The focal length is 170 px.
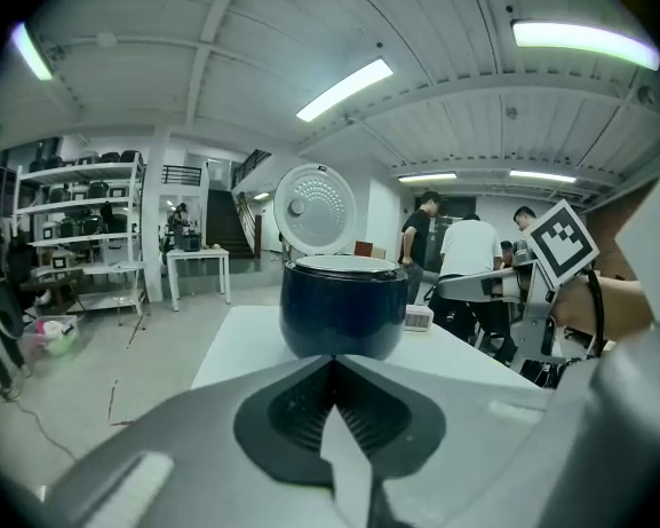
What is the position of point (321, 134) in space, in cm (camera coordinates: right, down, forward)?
(-13.5, -219.7, 255.2)

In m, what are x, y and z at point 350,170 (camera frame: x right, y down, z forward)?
(0.476, -2.189, 3.740)

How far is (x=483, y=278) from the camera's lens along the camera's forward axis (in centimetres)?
15.5

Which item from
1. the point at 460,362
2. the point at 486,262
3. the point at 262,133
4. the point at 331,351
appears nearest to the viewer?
the point at 331,351

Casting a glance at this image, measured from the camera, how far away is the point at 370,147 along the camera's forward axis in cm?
289.8

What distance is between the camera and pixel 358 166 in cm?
358.7

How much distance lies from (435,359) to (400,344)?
102 millimetres

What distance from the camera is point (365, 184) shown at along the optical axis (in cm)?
351.9

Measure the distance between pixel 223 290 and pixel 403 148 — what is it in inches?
160.77

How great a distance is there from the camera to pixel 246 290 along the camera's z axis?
114.95 inches

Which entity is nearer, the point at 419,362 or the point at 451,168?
the point at 419,362

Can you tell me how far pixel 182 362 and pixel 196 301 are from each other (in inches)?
55.71

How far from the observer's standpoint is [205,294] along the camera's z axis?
2457 millimetres

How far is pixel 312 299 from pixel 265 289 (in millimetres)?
3073

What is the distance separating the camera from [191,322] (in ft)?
5.386

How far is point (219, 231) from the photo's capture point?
14.261ft

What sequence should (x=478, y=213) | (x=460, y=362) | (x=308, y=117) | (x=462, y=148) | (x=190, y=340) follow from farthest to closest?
(x=478, y=213)
(x=462, y=148)
(x=308, y=117)
(x=190, y=340)
(x=460, y=362)

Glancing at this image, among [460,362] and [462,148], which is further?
[462,148]

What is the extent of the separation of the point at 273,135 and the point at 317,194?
3328mm

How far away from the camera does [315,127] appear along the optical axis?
2493 mm

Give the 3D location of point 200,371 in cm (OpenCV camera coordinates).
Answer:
(-26.1, 21.4, 26.3)

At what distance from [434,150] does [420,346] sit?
358.1 cm

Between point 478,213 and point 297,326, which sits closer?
point 297,326
